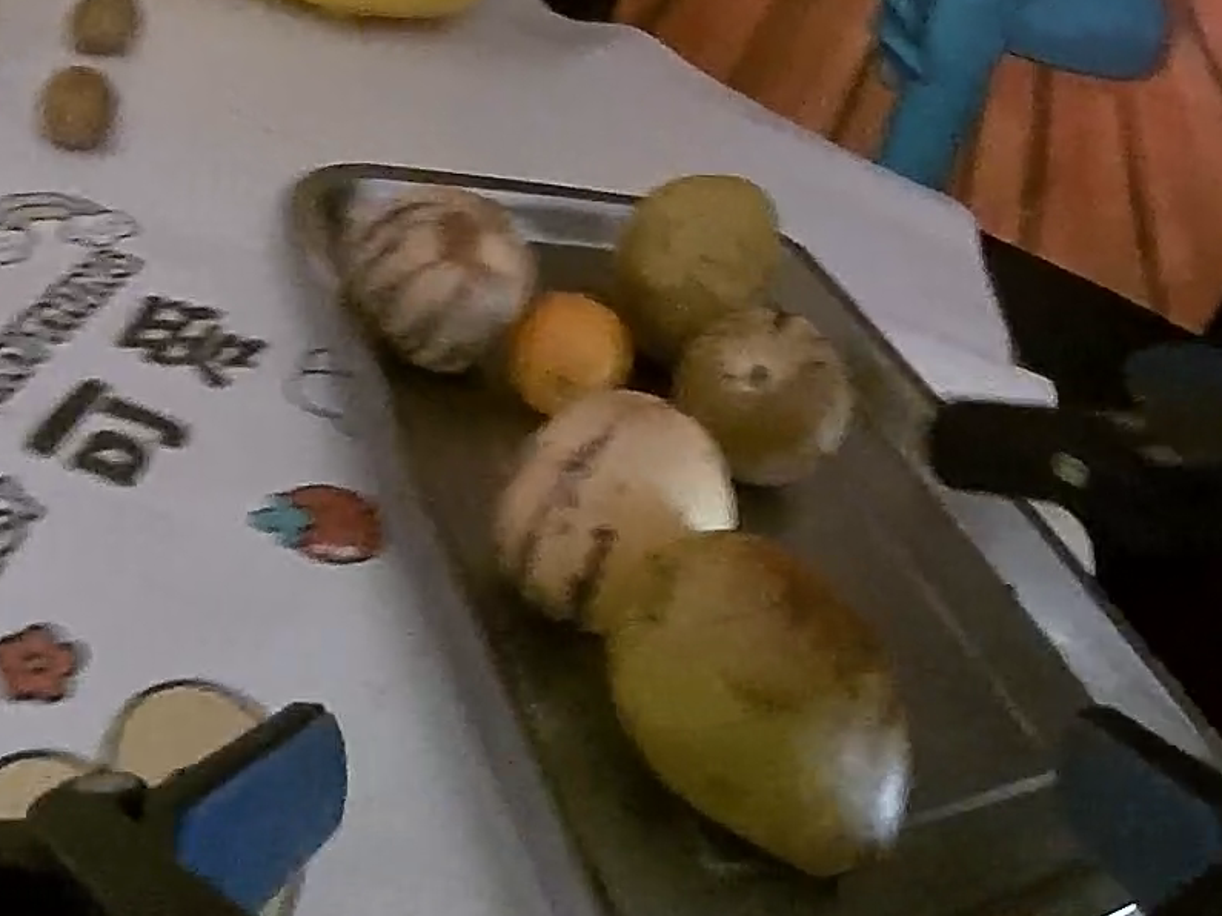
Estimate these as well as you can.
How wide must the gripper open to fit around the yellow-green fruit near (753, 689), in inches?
1.9 in

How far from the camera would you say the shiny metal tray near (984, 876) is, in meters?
0.238 m

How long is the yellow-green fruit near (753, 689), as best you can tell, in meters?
0.072 m

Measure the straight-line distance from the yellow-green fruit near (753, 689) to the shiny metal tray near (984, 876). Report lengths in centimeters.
8.4 cm

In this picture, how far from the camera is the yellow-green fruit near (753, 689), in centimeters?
20.1 cm

